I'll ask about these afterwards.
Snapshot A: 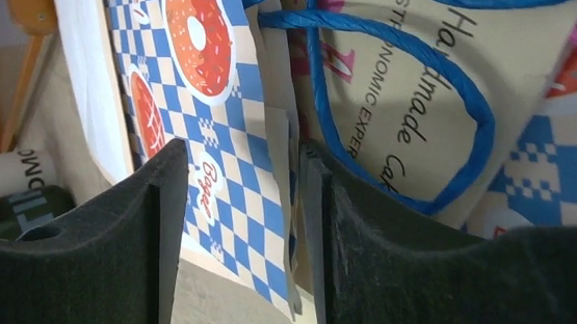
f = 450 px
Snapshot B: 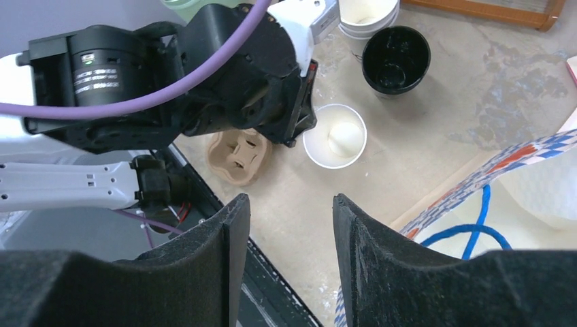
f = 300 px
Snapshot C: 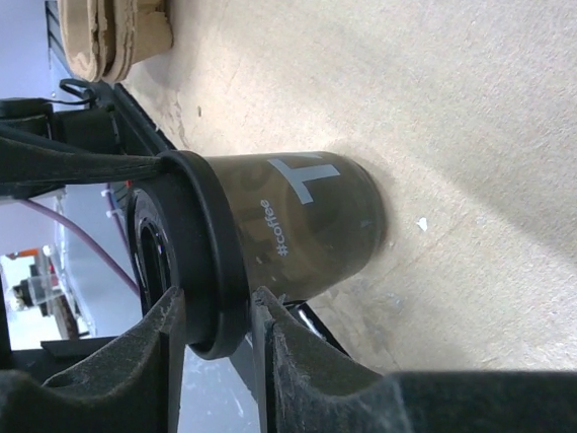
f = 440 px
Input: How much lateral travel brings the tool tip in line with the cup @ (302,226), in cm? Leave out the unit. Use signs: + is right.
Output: +3.3
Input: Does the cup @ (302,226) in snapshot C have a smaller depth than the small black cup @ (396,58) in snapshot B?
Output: yes
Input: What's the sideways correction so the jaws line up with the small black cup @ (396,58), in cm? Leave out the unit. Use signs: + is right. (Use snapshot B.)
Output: +16.3
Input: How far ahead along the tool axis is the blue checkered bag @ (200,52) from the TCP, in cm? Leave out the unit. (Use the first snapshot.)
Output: 2.9
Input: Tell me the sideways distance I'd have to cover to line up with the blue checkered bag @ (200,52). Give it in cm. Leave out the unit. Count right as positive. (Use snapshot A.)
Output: -1.5
